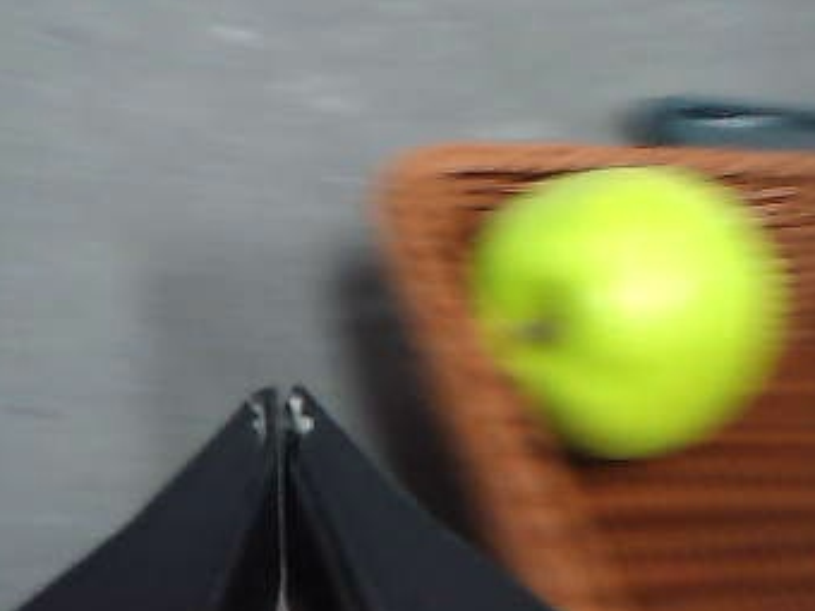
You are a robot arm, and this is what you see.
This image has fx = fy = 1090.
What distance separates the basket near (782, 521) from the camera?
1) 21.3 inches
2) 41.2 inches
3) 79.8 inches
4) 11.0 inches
4)
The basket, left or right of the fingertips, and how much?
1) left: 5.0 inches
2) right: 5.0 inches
2)
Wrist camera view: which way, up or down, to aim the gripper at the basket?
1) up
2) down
2)
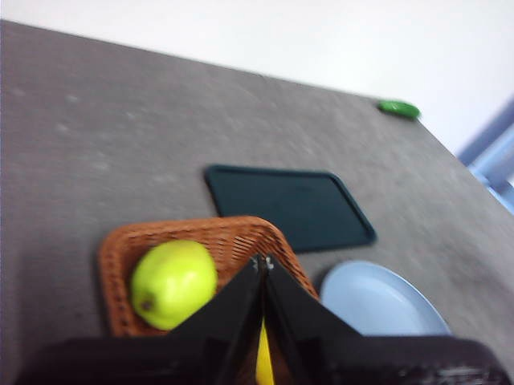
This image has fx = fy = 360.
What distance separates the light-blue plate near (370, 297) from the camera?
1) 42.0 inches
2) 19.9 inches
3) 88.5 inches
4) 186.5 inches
2)
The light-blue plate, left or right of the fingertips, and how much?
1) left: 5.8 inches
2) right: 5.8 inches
2)
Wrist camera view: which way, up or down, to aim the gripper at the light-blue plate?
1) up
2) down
2)
